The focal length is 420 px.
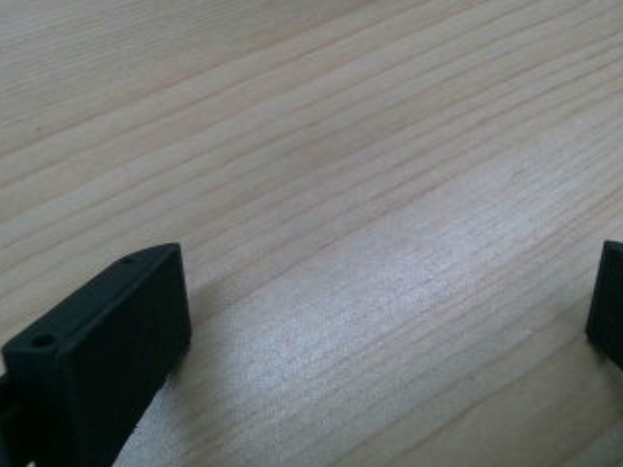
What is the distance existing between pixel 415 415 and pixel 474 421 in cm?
1.3

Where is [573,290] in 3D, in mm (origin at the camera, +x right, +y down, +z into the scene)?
(65, 14, 100)

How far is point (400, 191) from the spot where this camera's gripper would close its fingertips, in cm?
2.1

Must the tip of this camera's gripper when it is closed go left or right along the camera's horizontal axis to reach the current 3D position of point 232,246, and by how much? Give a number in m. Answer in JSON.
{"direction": "left", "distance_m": 0.038}

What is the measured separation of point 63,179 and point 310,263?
75 mm

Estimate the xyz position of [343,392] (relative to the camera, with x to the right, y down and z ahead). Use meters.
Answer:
(0.007, 0.035, 0.094)

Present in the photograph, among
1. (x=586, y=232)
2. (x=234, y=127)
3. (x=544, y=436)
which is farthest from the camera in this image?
(x=234, y=127)

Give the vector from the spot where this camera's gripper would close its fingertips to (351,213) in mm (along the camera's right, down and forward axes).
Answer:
(-7, -13, 1)

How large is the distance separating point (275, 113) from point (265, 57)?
25mm

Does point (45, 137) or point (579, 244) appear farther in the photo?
point (45, 137)

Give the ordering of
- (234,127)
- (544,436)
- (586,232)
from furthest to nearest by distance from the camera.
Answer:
(234,127) → (586,232) → (544,436)

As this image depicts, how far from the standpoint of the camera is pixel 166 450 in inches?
3.52

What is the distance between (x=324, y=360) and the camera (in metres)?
0.097

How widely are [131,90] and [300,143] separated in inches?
2.32

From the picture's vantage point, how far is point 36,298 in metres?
0.109

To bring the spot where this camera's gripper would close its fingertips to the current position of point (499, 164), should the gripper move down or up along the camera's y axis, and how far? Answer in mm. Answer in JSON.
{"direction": "up", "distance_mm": 27}

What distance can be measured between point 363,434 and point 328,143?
0.078m

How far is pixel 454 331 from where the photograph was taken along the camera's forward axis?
0.098 metres

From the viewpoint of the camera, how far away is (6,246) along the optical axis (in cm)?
11.5

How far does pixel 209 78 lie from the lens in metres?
0.139

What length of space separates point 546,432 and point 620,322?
1.18 inches

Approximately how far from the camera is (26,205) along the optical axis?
0.120 meters

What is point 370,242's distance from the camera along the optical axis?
0.109 m

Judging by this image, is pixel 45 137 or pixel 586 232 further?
pixel 45 137

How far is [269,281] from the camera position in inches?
4.20

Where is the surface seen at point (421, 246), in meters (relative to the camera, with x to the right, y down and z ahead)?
(0.029, 0.003, 0.108)
